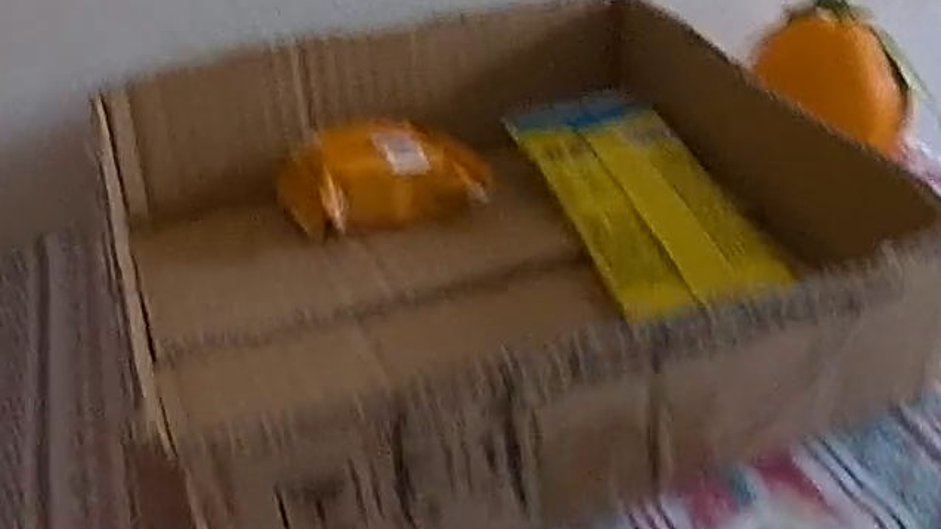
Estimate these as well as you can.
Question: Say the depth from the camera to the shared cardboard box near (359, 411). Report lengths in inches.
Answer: 10.4 in

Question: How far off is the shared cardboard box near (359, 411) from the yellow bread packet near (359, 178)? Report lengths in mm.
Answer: 194 mm

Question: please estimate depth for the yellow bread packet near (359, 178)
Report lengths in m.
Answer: 0.432 m

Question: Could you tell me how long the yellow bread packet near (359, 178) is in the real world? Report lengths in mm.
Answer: 86 mm

